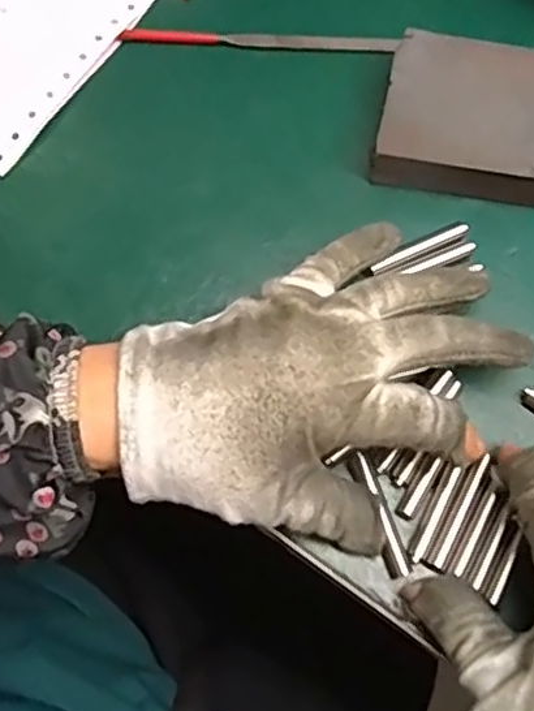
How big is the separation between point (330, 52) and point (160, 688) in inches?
13.17

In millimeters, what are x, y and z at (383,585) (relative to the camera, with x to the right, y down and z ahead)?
(44, 85, 286)

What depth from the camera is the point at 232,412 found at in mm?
255

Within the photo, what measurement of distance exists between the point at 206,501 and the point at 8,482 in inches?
2.52

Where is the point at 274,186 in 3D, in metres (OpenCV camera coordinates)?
(0.004, -0.081, 0.362)

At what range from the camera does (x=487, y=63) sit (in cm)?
33.1

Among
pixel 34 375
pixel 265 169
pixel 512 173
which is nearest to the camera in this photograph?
pixel 34 375

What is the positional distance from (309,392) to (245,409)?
0.86 inches

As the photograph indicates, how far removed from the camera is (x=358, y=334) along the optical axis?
272 mm

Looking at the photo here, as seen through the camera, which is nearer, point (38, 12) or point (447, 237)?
point (447, 237)

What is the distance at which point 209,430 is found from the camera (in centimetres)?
25.5

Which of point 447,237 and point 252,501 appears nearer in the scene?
point 252,501

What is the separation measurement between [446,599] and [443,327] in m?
0.096

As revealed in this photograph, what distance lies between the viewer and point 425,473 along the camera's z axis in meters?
0.294

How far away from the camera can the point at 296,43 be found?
1.200 ft

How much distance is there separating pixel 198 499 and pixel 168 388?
0.128 ft

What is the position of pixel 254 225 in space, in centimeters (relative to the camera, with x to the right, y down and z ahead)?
(-0.6, -6.3, 36.7)

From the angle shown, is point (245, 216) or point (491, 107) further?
point (245, 216)

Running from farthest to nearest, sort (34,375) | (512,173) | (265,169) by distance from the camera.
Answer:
1. (265,169)
2. (512,173)
3. (34,375)

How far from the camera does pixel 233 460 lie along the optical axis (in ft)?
0.844

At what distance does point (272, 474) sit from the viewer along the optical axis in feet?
0.856

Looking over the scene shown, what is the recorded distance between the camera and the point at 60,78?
35.3cm

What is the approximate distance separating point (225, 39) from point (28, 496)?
0.234 m
